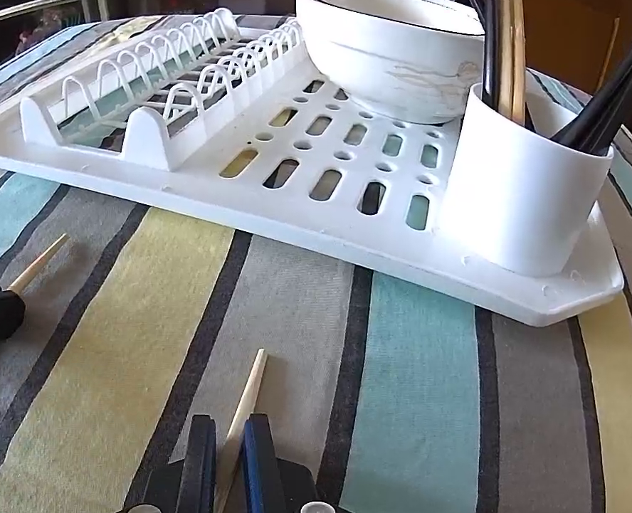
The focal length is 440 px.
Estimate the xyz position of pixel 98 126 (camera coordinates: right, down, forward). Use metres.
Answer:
(-0.129, -0.085, 0.239)

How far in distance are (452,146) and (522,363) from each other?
15.2cm

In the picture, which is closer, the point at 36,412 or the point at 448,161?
the point at 36,412

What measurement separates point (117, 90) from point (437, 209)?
214mm

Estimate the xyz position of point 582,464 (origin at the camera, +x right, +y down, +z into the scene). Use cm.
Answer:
(10.3, 6.9, 12.6)

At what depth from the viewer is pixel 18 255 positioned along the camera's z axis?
165 millimetres

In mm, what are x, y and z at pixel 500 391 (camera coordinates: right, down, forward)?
(69, 45, 144)

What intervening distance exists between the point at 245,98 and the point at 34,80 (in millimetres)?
238

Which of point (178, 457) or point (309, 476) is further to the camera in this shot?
point (178, 457)

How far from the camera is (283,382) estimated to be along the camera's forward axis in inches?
5.40

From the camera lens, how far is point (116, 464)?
108 mm

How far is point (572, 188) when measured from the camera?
5.74 inches

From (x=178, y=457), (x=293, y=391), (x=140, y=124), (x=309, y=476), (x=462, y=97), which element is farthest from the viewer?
(x=462, y=97)

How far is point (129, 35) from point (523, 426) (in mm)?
513

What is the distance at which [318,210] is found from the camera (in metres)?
0.19

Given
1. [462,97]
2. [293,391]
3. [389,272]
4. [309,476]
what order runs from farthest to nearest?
[462,97] → [389,272] → [293,391] → [309,476]

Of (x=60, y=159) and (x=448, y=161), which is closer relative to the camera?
(x=60, y=159)

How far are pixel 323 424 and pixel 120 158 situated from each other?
0.543 ft

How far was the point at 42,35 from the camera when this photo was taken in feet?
3.33

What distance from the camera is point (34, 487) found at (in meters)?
0.10

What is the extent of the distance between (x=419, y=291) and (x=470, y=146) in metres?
0.06

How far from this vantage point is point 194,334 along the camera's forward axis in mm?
147

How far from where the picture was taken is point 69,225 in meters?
0.18
